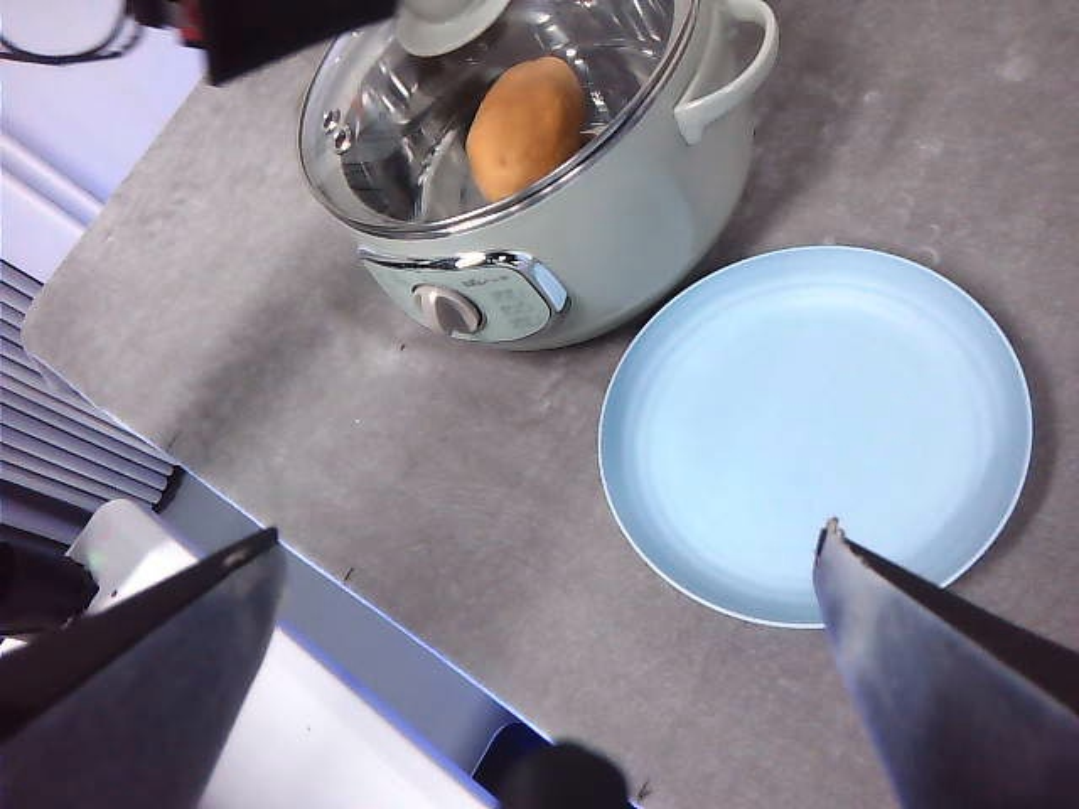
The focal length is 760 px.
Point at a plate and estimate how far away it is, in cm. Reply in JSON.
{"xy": [815, 383], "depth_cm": 39.4}
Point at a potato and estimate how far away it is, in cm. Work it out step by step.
Location: (526, 125)
Endpoints: (468, 161), (579, 87)
Span in pixels = √((579 - 468)² + (161 - 87)²) = 133 px
Real span ≈ 7.7 cm
Distance from the camera = focal length · real span / span in pixels = 760 · 7.7 / 133 = 44.0 cm
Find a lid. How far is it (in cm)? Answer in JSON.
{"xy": [388, 113], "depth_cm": 47.0}
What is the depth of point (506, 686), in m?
0.395
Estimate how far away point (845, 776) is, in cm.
31.9
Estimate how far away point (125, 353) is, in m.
0.659
